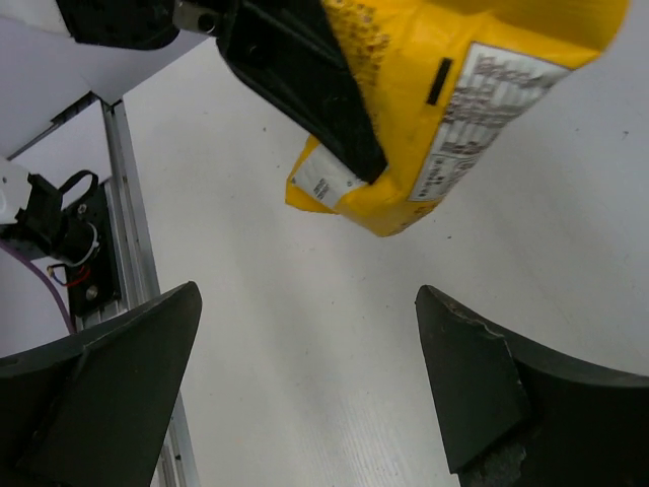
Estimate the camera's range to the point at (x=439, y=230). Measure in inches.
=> 16.0 in
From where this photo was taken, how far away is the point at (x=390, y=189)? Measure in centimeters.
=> 12.6 cm
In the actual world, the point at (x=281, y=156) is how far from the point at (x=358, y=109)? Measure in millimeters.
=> 404 mm
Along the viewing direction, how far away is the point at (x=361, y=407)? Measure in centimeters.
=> 37.2 cm
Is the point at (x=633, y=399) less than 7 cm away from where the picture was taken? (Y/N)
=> Y
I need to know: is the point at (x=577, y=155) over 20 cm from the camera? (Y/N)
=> Y
